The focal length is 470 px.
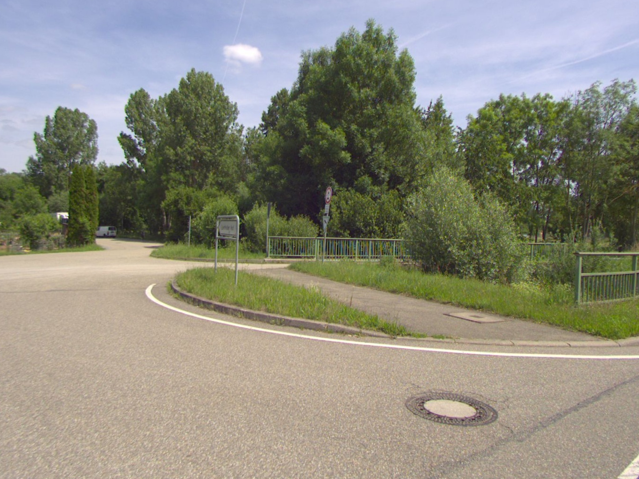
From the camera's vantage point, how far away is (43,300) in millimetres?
8747

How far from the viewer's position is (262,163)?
1242 inches

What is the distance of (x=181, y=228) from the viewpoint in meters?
46.2

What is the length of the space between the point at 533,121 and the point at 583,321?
32012mm

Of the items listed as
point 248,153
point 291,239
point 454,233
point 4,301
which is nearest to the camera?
point 4,301

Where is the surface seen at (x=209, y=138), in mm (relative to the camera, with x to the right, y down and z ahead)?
(-15710, -13762, 65042)

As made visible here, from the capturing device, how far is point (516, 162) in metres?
38.4

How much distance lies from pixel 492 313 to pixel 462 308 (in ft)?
2.13

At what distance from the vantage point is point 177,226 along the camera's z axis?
46.9m

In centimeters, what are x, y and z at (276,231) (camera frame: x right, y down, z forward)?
(-223, -40, 2400)

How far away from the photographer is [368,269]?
14.0 m

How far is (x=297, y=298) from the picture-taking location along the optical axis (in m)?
8.11

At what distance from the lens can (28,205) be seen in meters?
60.9

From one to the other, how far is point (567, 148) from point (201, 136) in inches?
1624

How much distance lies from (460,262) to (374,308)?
7271 mm

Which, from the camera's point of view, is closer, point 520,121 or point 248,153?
point 520,121

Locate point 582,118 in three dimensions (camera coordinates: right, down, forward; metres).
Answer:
(18.32, -8.17, 33.75)

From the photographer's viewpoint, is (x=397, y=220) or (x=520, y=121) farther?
(x=520, y=121)

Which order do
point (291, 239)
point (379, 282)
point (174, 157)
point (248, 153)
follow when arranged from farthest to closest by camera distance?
point (174, 157)
point (248, 153)
point (291, 239)
point (379, 282)

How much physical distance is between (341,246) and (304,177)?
307 inches

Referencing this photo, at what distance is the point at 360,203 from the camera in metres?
25.6

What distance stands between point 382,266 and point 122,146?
64293 mm

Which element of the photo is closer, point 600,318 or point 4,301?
point 600,318
